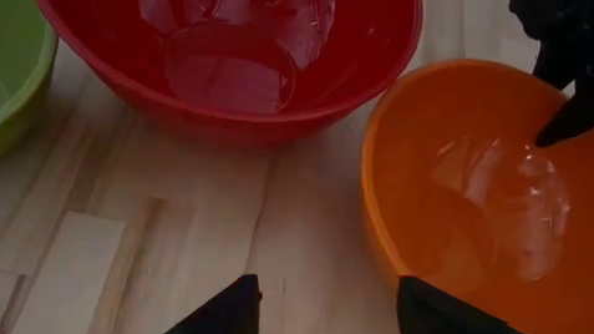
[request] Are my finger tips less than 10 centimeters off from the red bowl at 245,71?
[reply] No.
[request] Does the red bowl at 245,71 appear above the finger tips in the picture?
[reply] Yes.
